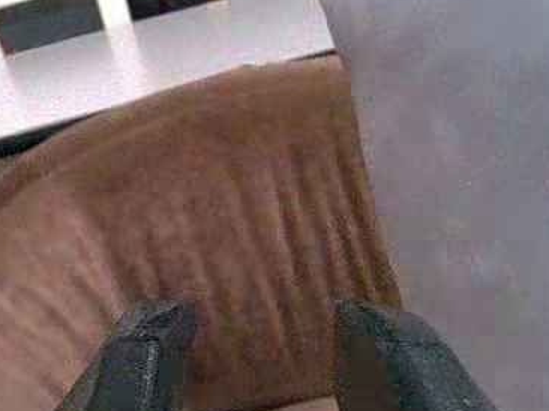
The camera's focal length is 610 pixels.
<question>Of the spot at [17, 375] and the spot at [423, 179], which has the smaller depth?</question>
<answer>The spot at [423, 179].</answer>
<question>what is distance of the spot at [498, 177] to the camera
Give it in millimeters.</question>
<answer>274 mm.</answer>
<question>Looking at this photo, what's the depth of the spot at [446, 125], in millimeters?</question>
<answer>295 mm.</answer>
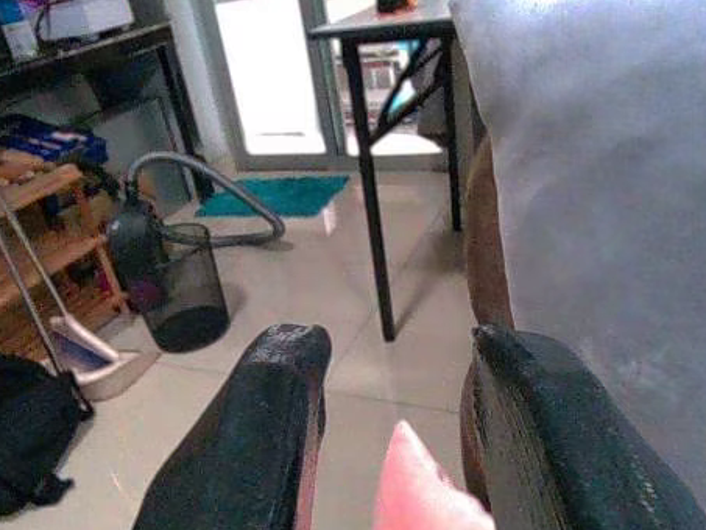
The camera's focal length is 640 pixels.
<question>Of the spot at [578, 435] and the spot at [666, 314], which has the smaller depth?</question>
<answer>The spot at [578, 435].</answer>
<question>what is distance of the spot at [608, 125] to the camera
Give it in millimeters.</question>
<answer>250 mm.</answer>
<question>Looking at this photo, what's the depth of the spot at [588, 69], in millimeters?</question>
<answer>256 mm.</answer>
